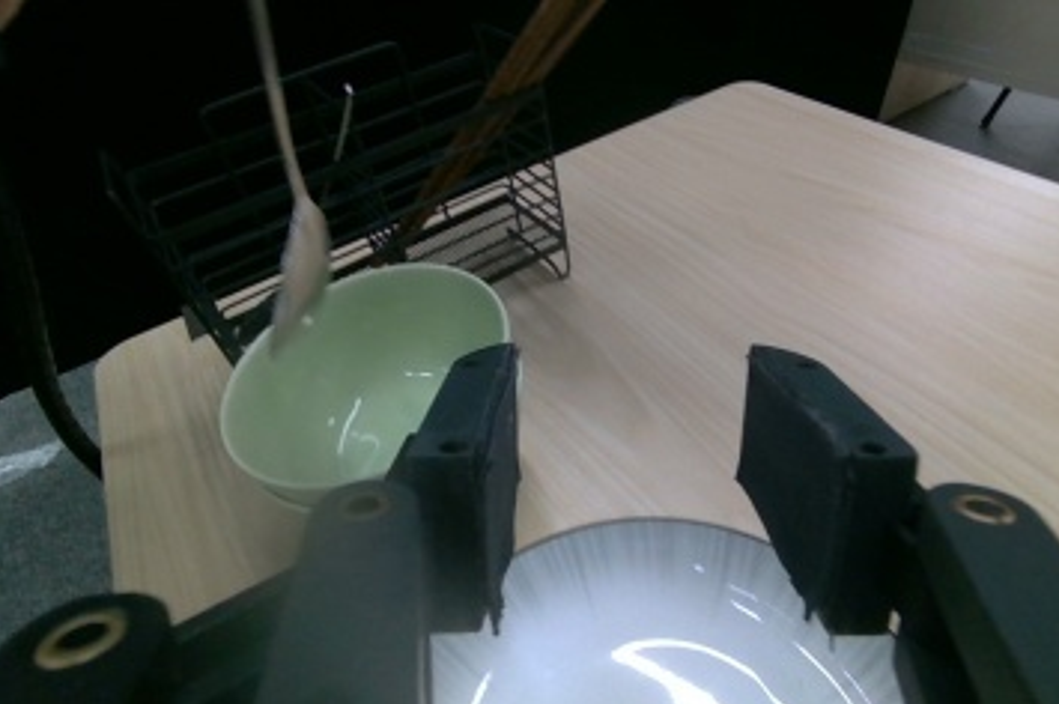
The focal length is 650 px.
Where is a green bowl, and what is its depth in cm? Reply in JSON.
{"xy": [326, 401], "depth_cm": 31.1}
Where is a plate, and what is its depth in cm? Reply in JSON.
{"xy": [657, 627], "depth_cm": 23.9}
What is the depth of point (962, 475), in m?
0.285
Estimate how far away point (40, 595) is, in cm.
107.3
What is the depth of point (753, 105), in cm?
58.3
